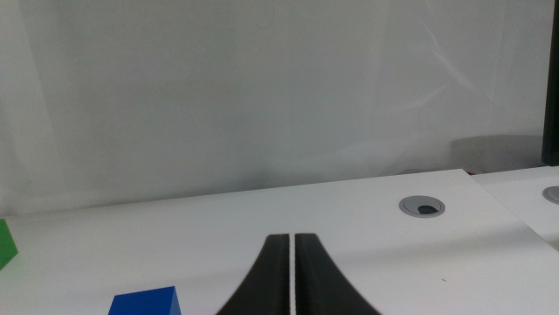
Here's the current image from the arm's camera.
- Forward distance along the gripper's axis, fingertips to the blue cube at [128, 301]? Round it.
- About 16 cm along the axis.
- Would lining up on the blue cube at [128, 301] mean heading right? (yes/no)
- No.
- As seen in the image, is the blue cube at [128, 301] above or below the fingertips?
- In the image, the blue cube at [128, 301] is below the fingertips.
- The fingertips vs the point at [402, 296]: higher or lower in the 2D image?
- The fingertips are higher in the 2D image.
